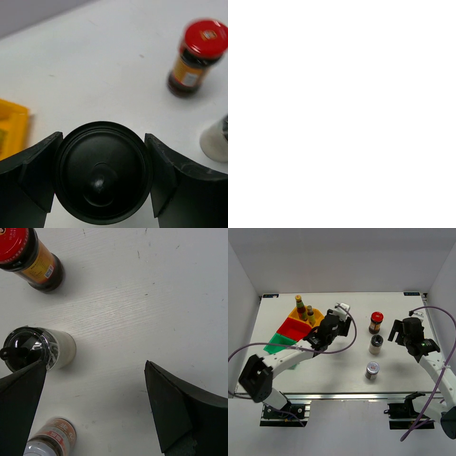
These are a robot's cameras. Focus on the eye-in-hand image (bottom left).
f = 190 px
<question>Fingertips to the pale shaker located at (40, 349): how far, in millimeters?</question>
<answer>97 mm</answer>
